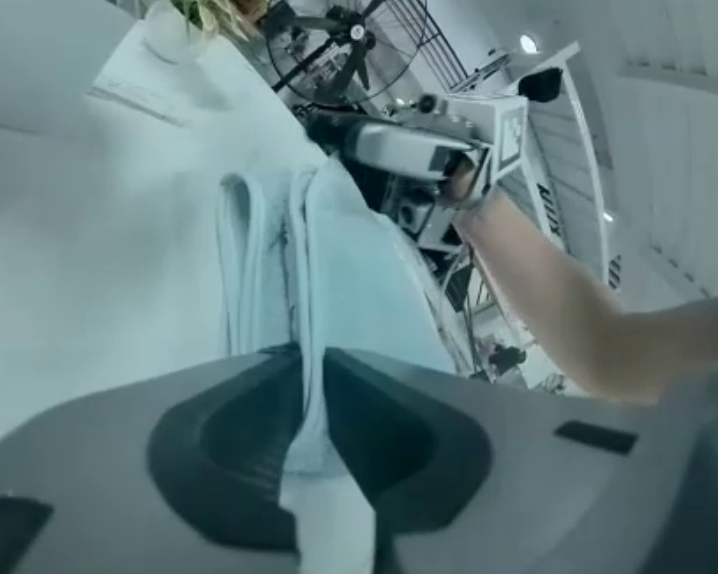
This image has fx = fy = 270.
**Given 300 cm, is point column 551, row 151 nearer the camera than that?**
Yes.

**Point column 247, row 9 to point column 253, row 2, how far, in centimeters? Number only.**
16.9

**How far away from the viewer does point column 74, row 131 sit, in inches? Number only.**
2.5

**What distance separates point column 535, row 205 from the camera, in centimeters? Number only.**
137.6

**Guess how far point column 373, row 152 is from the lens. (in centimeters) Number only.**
15.6

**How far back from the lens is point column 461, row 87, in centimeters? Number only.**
137.4

